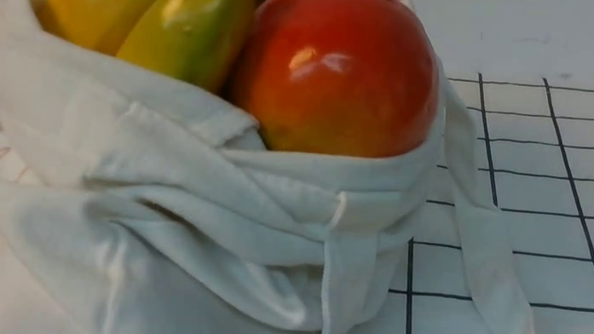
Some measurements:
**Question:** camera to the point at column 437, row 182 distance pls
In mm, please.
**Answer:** 429 mm

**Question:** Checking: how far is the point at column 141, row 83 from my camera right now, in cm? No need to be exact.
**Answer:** 22 cm

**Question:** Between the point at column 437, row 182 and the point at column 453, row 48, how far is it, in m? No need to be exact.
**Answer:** 0.15 m

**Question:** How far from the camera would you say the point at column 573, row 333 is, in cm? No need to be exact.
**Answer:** 33 cm

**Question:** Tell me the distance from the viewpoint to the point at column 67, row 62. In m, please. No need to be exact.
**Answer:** 0.22 m

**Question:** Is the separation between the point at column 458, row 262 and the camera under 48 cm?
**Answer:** yes

